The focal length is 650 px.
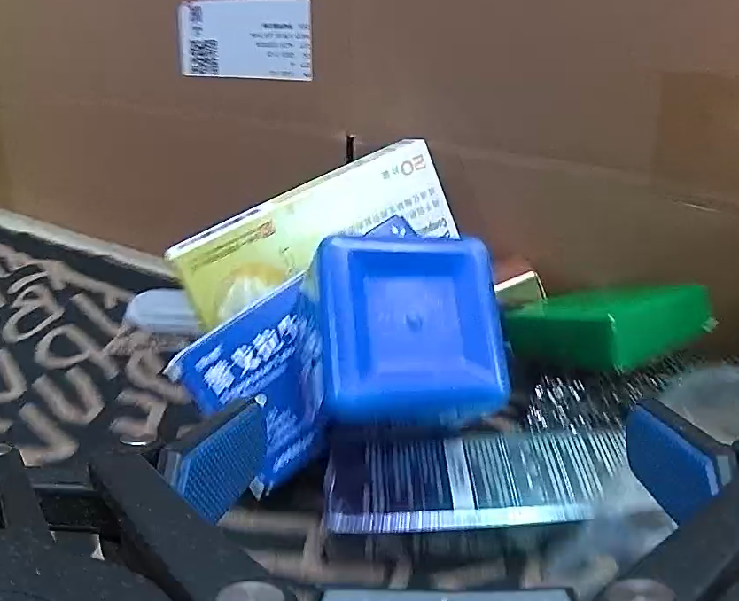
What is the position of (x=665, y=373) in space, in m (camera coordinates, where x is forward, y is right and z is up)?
(0.240, 0.116, -0.030)

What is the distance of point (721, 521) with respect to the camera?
0.067 meters

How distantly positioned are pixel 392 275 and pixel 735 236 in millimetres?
166

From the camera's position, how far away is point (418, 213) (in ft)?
0.933

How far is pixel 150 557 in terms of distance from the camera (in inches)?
2.70

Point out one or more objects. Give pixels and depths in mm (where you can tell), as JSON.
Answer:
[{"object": "yellow box", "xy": [320, 223]}, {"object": "small green box", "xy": [607, 324], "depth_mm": 218}, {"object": "clear plastic cup", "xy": [727, 391]}, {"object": "flat dark packet", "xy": [461, 480], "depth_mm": 206}, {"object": "blue box", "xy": [257, 372], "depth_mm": 227}, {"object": "blue plastic container", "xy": [408, 329], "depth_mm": 187}]

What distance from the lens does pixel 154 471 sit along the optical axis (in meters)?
0.085

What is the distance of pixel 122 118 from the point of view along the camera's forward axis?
1.183 feet

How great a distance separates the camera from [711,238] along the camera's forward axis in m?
0.260

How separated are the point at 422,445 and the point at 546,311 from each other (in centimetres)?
7.7

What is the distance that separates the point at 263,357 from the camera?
23.0 centimetres

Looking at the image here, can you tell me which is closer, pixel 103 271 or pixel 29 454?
pixel 29 454

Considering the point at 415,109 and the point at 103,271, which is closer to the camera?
the point at 415,109

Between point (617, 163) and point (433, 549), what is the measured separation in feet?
0.568

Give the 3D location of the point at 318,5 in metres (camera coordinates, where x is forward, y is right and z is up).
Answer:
(0.282, -0.026, 0.134)

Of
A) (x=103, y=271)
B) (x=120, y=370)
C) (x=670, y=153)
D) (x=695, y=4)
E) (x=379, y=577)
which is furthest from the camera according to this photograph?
(x=103, y=271)

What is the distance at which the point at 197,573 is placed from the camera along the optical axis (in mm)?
64

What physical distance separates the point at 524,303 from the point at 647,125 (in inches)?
3.62
